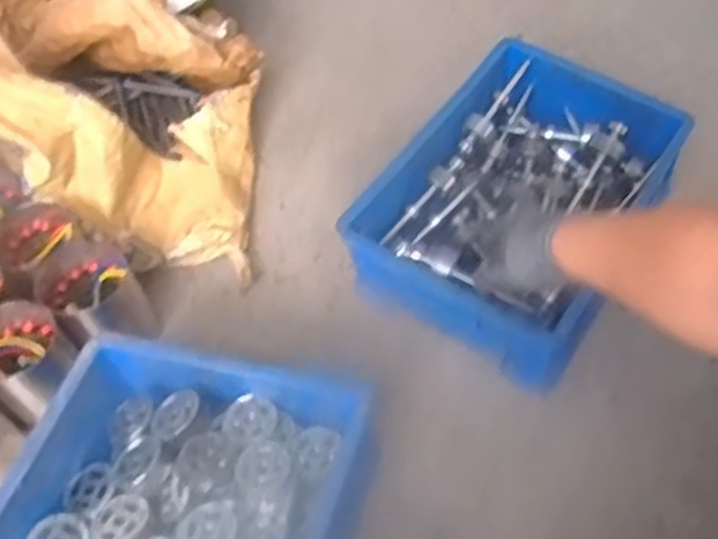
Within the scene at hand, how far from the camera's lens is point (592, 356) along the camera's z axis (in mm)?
832

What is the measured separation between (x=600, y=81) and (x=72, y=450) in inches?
28.77

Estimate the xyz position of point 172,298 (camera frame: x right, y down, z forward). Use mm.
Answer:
(-216, 32, 1028)

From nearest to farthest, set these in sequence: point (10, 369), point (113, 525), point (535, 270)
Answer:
1. point (535, 270)
2. point (113, 525)
3. point (10, 369)

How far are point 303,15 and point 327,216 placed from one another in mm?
442

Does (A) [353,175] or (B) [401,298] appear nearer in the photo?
(B) [401,298]

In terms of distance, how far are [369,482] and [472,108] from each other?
1.529 ft

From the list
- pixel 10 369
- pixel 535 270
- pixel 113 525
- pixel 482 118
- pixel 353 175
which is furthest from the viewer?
pixel 353 175

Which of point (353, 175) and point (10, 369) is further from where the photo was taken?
point (353, 175)

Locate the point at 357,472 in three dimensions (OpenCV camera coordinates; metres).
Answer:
(0.005, 0.203, 0.827)

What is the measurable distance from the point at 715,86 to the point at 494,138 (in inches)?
19.86

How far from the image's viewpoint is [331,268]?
1.024 metres

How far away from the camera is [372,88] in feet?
3.991

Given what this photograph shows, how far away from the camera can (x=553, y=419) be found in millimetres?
838

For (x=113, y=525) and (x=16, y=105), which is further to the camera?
(x=16, y=105)

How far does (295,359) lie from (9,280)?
31.4 centimetres

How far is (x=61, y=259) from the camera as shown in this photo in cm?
95.3

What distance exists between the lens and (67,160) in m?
0.951

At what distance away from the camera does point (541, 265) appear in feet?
2.144

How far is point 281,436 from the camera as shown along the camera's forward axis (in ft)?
2.746

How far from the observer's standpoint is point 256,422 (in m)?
0.828

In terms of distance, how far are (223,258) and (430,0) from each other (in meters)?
0.597

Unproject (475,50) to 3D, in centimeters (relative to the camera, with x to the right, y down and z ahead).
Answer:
(18.4, -34.4, 120.1)
